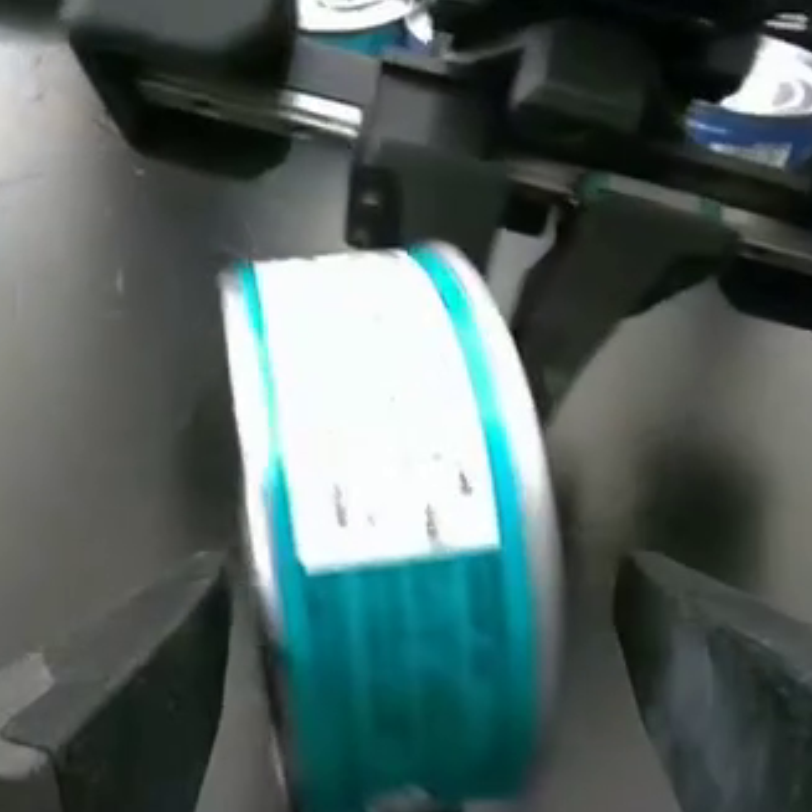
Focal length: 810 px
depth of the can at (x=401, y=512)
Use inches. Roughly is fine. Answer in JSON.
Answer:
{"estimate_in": 4}
